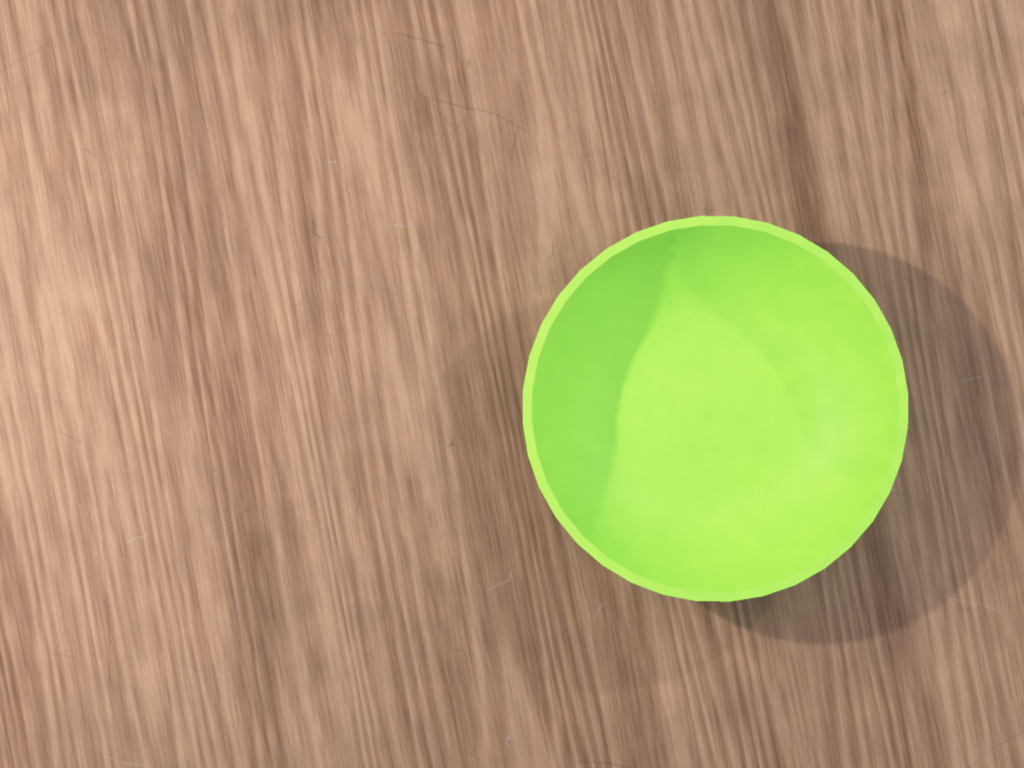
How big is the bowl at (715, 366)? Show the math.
Actual size ≈ 12.7 cm
Edge pixels: (715, 216), (715, 600)
Size in pixels = 600 - 216 = 384 px
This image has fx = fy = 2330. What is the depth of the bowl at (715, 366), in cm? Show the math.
Depth = focal length · actual size / size in pixels = 2330 · 12.7 / 384 = 77.1 cm
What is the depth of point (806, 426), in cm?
79.3
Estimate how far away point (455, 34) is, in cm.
80.1
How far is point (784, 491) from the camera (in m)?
0.790
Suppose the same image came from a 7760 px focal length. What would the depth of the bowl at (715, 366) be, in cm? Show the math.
Depth = focal length · actual size / size in pixels = 7760 · 12.7 / 384 = 256.6 cm
